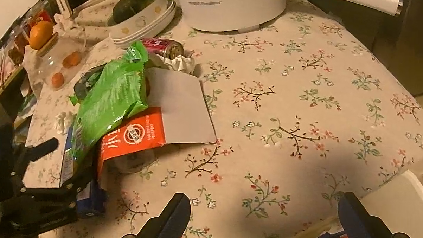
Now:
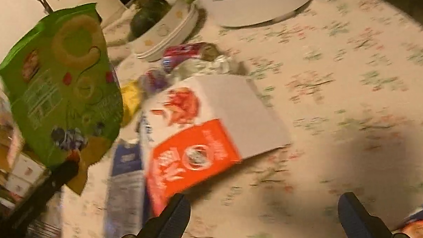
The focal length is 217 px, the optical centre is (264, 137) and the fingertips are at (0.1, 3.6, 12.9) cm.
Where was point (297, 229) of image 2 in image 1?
[217, 214]
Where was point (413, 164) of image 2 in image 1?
[333, 175]
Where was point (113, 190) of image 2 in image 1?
[67, 159]
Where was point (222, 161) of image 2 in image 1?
[151, 141]
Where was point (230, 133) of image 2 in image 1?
[164, 120]
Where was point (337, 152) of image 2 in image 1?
[263, 154]
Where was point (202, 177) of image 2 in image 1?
[133, 150]
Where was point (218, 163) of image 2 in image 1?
[147, 142]
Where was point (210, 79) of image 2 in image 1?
[165, 73]
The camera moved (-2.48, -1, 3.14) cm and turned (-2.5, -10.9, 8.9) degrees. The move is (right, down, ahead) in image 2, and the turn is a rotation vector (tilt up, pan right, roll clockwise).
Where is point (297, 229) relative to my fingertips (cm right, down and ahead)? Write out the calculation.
Match in image 1: (217, 214)
Lens distortion: too large to triangulate
Depth ≈ 17.8 cm
Right of the camera ≈ 2.9 cm
Down from the camera ≈ 8.0 cm
From the fingertips = (right, down, depth) - fingertips = (2.9, 8.0, 17.8) - (0.1, 3.6, 12.9) = (2.8, 4.4, 4.9) cm
Would closing now pinch that exact spot? no
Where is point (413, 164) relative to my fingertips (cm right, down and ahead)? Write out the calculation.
Match in image 1: (333, 175)
Lens distortion: too large to triangulate
Depth ≈ 16.7 cm
Right of the camera ≈ 13.9 cm
Down from the camera ≈ 2.5 cm
From the fingertips = (right, down, depth) - fingertips = (13.9, 2.5, 16.7) - (0.1, 3.6, 12.9) = (13.8, -1.1, 3.8) cm
Would closing now pinch that exact spot? no
